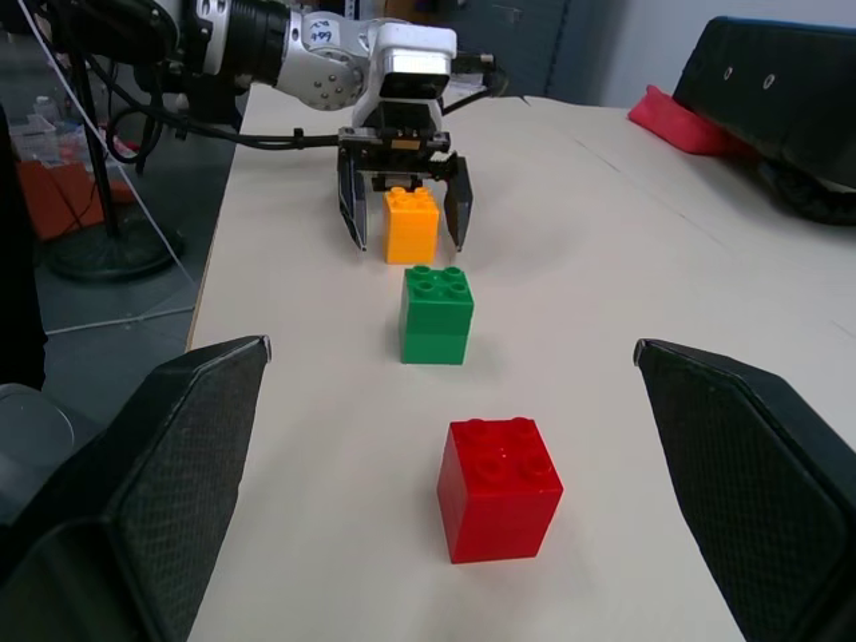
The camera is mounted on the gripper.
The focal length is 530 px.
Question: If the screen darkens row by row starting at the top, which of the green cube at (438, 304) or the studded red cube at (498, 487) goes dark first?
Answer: the green cube

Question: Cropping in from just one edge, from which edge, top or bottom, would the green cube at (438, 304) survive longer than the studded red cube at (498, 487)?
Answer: bottom

